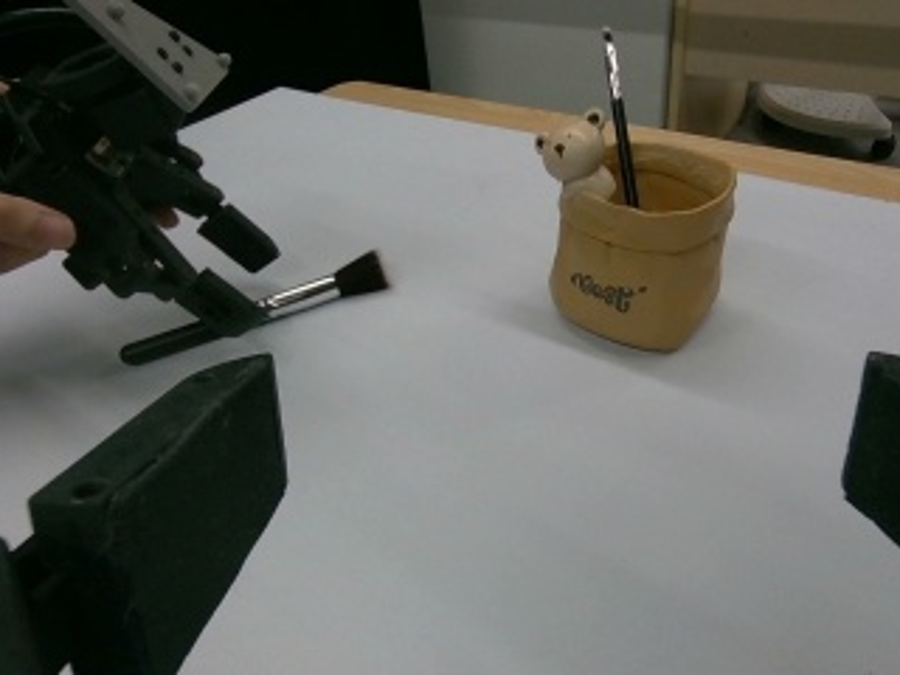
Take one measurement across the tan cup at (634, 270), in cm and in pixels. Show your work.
Real size ~ 9.9 cm
Edge pixels: (622, 341), (658, 145)
Size in the image = sqrt((658 - 622)**2 + (341 - 145)**2) = 199 px
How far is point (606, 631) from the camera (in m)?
0.20
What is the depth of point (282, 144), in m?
0.55
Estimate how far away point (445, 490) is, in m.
0.24
